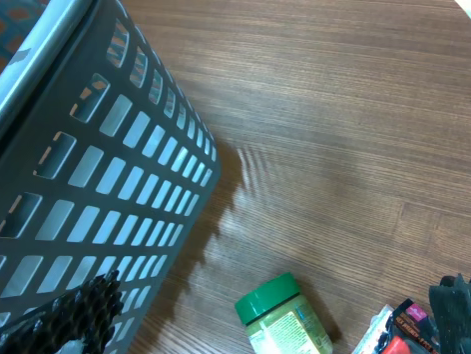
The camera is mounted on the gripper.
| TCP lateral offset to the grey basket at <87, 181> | Left: 12cm |
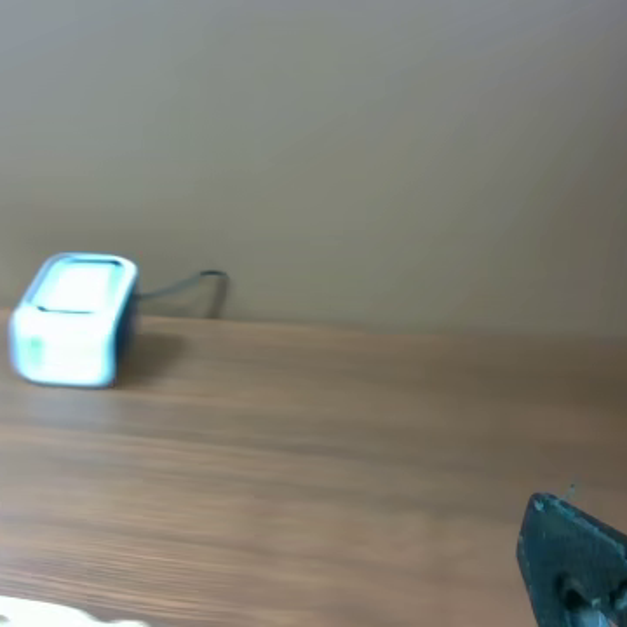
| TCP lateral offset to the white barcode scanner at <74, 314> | Left: 16cm |
